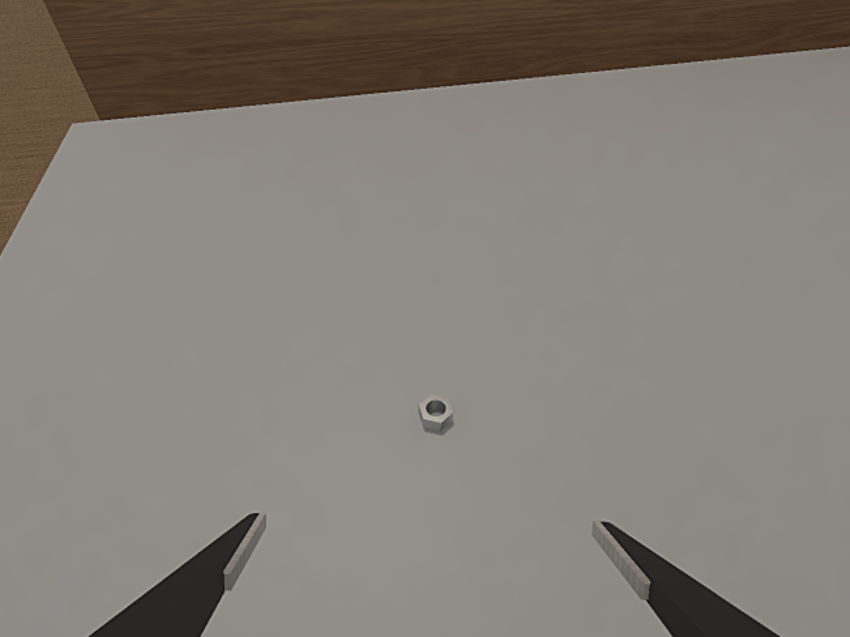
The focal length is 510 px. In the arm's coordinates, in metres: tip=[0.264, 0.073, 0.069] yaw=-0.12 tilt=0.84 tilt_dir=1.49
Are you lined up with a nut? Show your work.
Nut: at (439, 405)
Going straight down, the gripper lands at: (426, 606)
Gap right in the image ≈ 0.009 m
Gap up in the image ≈ 0.097 m
Image right, in the arm's axes = (cos(yaw), sin(yaw)) = (cos(-0.12), sin(-0.12)) = (0.993, -0.120)
Image up, in the arm's axes = (-sin(yaw), cos(yaw)) = (0.120, 0.993)
Move = gap right * image right + gap up * image up = 0.009 * (0.993, -0.120) + 0.097 * (0.120, 0.993) = (0.021, 0.095) m
Target = tip + move = (0.264, 0.073) + (0.021, 0.095) = (0.285, 0.168) m
Distance to move = sqrt(0.021^2 + 0.095^2) = 0.097 m
Lined up (within 0.02 m)? 0.097 >= 0.02, so no
